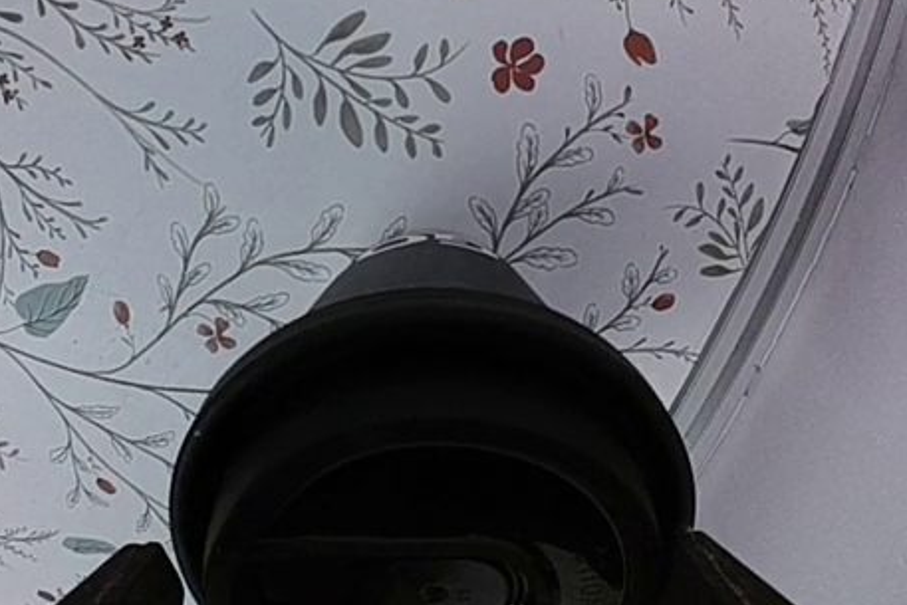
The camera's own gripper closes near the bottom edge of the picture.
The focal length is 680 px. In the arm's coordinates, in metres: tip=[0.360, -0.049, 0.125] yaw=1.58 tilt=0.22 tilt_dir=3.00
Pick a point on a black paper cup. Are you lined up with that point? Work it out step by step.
Black paper cup: pixel (433, 492)
Spot straight below the gripper: (412, 581)
Error right in the image: about 0.002 m
Error up in the image: about 0.018 m
Image right, in the arm's axes = (cos(yaw), sin(yaw)) = (cos(1.58), sin(1.58)) = (-0.009, 1.000)
Image up, in the arm's axes = (-sin(yaw), cos(yaw)) = (-1.000, -0.009)
Move = error right * image right + error up * image up = 0.002 * (-0.009, 1.000) + 0.018 * (-1.000, -0.009) = (-0.018, 0.002) m
Goal = tip + move = (0.360, -0.049) + (-0.018, 0.002) = (0.342, -0.047) m
Distance to move = sqrt((-0.018)^2 + 0.002^2) = 0.018 m
Lined up (within 0.02 m)? 0.018 < 0.02, so yes
